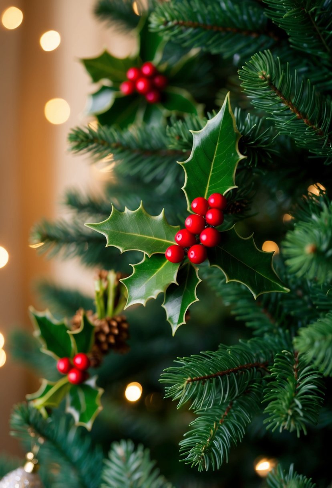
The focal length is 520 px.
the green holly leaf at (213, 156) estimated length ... 7.3 cm
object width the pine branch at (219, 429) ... 3.0 cm
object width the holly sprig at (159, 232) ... 11.6 cm
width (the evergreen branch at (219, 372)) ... 3.3 cm
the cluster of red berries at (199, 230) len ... 4.7 cm
